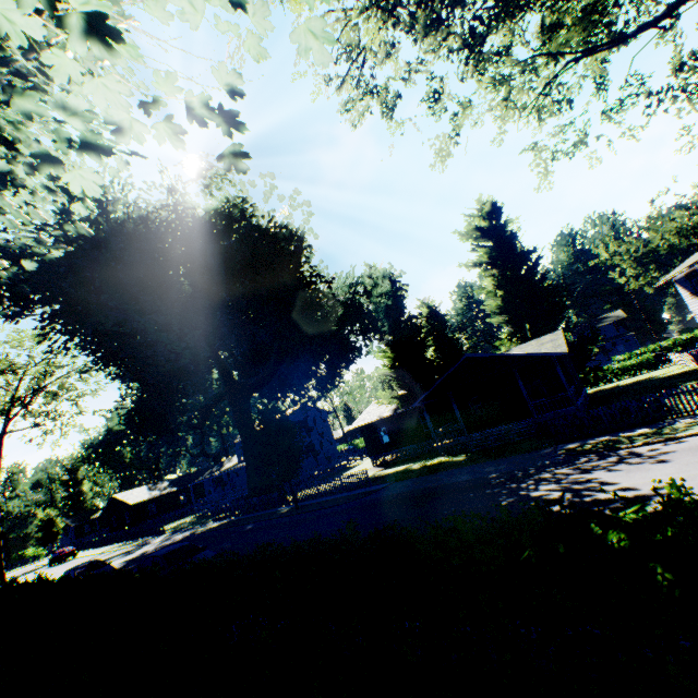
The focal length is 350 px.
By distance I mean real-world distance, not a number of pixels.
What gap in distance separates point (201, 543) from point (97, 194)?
2671 cm

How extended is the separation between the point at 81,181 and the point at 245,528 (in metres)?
25.8

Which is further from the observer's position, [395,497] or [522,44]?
[395,497]

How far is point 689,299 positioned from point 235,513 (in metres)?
45.2

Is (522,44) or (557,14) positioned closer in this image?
(557,14)

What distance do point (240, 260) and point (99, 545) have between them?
50.9m

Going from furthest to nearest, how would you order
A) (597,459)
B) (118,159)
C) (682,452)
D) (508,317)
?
1. (508,317)
2. (597,459)
3. (682,452)
4. (118,159)

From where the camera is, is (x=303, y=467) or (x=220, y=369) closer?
(x=220, y=369)

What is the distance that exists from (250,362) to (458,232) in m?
28.9

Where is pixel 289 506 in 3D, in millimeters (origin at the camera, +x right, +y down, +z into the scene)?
(-4681, 12411, 27484)

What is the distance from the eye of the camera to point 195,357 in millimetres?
29875

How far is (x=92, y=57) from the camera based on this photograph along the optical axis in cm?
686

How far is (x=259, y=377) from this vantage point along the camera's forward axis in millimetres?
32531

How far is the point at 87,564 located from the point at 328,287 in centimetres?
2366

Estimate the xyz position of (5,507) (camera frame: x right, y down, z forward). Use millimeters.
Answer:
(-74202, 34329, 75500)

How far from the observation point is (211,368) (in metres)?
34.5

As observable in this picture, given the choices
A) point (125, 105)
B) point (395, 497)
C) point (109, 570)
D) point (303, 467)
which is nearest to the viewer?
point (125, 105)

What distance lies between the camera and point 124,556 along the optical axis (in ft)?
102

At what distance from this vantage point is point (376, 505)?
59.1 ft

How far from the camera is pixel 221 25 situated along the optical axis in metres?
4.21

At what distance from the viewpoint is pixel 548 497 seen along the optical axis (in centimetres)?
1105

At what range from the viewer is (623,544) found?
3.14 m

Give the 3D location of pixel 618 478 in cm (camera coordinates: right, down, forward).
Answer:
(830, 398, 1073)
